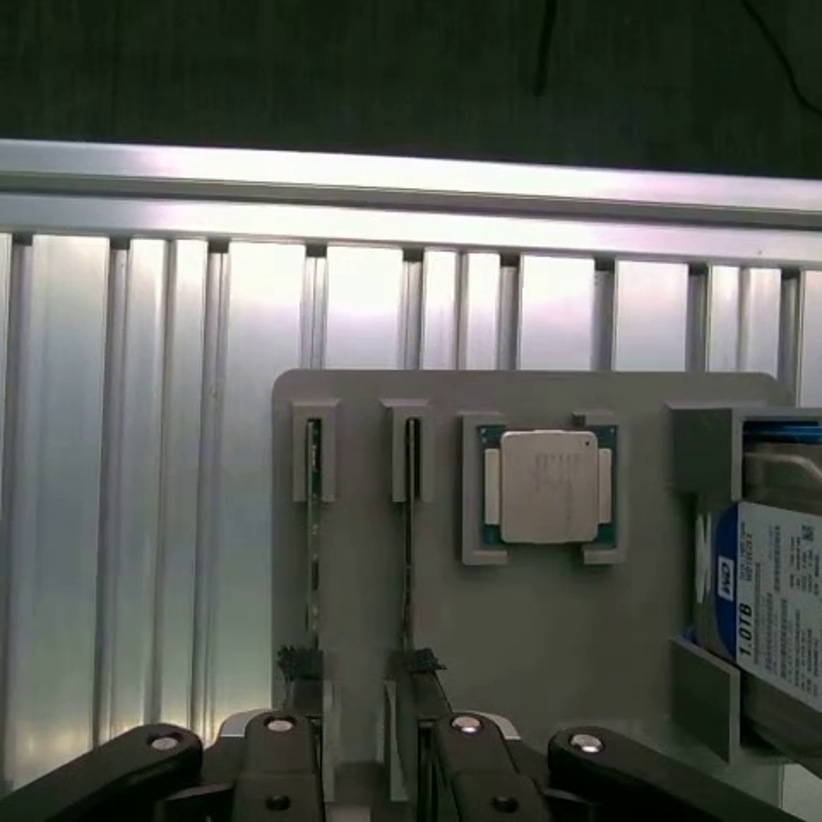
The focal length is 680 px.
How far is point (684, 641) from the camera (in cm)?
26.6
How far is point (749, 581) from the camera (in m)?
0.233
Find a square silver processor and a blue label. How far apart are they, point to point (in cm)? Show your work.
Square silver processor: at (547, 466), depth ≈ 25.5 cm
Blue label: at (726, 535), depth ≈ 24.4 cm
Gap in the image plane ≈ 6.7 cm
Depth gap = 25.5 - 24.4 = 1.1 cm
Straight-line distance = √(gap in the image plane² + depth gap²) = √(6.7² + 1.1²) = 6.8 cm
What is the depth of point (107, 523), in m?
0.273
